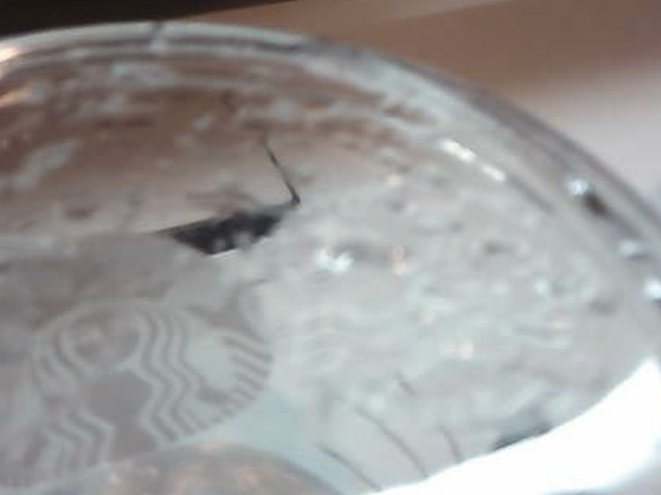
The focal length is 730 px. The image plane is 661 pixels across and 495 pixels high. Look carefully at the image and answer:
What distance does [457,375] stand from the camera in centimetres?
18.8

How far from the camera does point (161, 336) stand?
0.625 feet

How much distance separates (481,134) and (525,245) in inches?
2.16

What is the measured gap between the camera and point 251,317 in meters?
0.197

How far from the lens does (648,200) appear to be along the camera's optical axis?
0.241 m

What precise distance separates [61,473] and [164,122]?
0.445 feet

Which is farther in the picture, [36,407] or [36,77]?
[36,77]

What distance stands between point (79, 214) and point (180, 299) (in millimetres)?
48

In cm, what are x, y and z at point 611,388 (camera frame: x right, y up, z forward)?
(6.9, -3.5, 18.8)

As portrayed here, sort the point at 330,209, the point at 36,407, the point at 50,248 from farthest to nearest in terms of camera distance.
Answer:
the point at 330,209, the point at 50,248, the point at 36,407

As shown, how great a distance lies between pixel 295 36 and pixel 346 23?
2.6 centimetres

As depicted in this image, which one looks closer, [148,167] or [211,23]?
[148,167]

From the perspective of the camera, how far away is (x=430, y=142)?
25.5 centimetres

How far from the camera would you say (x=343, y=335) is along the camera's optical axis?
0.639 ft

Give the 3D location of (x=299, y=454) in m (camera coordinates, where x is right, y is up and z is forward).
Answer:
(-0.007, -0.048, 0.170)

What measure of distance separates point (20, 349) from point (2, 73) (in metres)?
0.132

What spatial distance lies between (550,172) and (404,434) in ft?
0.376

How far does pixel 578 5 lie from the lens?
0.337m

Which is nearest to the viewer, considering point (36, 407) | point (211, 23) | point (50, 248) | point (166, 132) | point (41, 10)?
point (36, 407)

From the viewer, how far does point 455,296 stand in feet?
0.679

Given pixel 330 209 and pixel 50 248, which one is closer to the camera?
pixel 50 248

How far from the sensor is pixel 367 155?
24.9 cm

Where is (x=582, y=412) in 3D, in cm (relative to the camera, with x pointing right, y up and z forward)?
(6.1, -4.0, 18.3)
